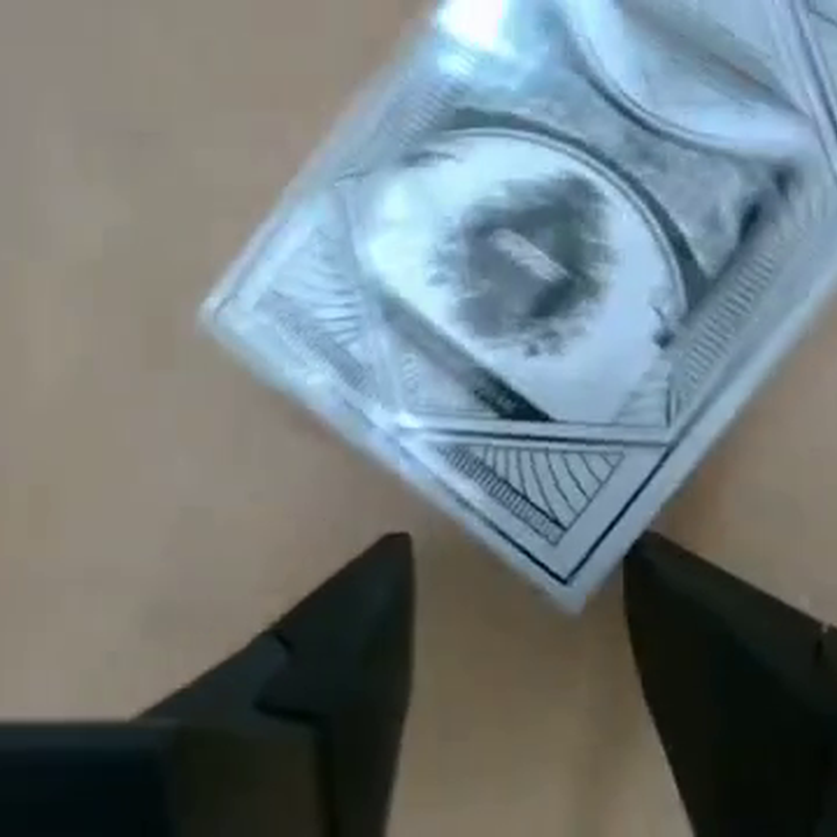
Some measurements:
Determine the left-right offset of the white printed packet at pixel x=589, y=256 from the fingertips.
9 mm right
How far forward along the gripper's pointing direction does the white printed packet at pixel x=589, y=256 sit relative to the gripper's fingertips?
5 mm
